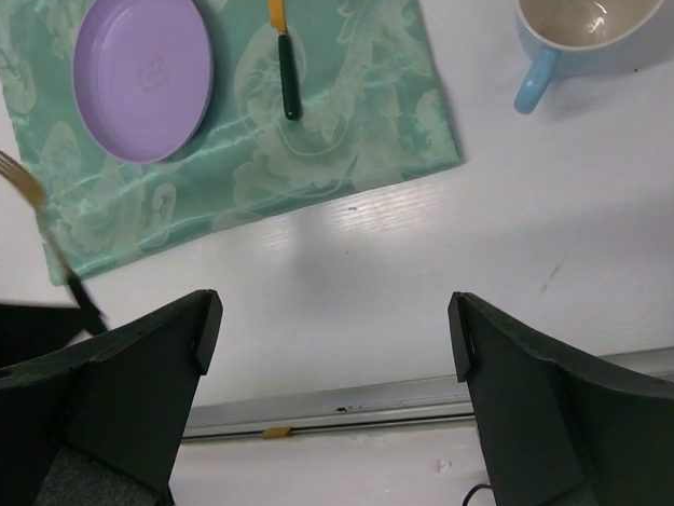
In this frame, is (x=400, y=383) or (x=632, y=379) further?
(x=400, y=383)

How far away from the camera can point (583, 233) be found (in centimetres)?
33.7

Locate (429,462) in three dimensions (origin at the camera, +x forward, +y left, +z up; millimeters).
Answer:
(409, -90, -203)

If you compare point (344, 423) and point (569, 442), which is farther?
point (344, 423)

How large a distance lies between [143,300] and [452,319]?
0.482 m

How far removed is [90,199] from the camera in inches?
21.40

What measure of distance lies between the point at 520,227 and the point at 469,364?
25.8 centimetres

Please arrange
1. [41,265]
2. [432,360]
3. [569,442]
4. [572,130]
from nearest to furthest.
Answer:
[569,442] < [572,130] < [432,360] < [41,265]

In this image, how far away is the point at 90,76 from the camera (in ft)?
1.658

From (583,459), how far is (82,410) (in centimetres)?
8.9

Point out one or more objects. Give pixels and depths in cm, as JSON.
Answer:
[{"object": "dark green handle", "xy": [283, 66], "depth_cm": 41.2}, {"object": "table", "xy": [426, 273], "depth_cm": 39.2}, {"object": "mat", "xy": [351, 132], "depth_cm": 39.2}, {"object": "light blue cup", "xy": [583, 36], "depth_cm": 31.7}, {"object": "metal rail", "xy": [351, 408], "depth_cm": 44.8}, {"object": "purple plate", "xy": [143, 72], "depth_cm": 48.3}]

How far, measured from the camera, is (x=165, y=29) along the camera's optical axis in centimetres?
46.4

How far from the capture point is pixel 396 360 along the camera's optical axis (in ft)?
1.366

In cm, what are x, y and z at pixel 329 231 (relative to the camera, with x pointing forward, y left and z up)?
(42.5, 0.7, 2.2)

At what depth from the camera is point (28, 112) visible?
0.567 m

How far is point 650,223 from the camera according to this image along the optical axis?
1.041 feet

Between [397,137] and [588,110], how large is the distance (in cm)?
15.3

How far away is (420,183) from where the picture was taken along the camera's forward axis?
0.383m
